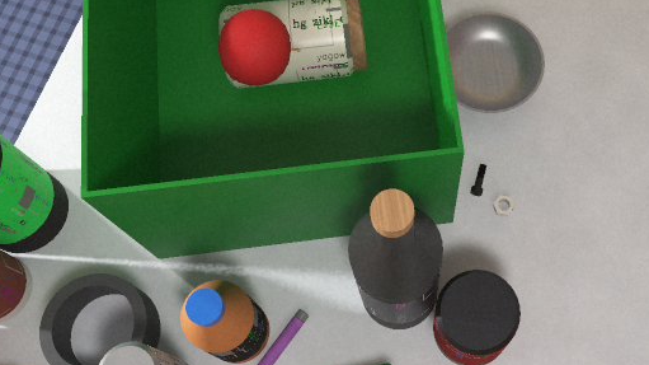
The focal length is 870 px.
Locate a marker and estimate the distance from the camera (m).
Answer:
[278,346], 0.861 m

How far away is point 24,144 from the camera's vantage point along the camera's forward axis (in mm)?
963

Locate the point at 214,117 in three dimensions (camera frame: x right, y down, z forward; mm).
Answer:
(-117, -70, 949)

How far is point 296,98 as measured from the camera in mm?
946

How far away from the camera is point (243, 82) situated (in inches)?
32.90

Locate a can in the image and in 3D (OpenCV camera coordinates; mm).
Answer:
[475,318], at (130, 117, 752)

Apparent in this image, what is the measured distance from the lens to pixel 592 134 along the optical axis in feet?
2.969

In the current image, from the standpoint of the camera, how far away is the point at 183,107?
3.136ft

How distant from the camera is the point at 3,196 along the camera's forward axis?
0.807 metres

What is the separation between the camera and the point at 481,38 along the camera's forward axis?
944 mm

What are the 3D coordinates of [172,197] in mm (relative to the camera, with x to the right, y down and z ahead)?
(-122, 12, 724)

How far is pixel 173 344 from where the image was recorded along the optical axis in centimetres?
88.4
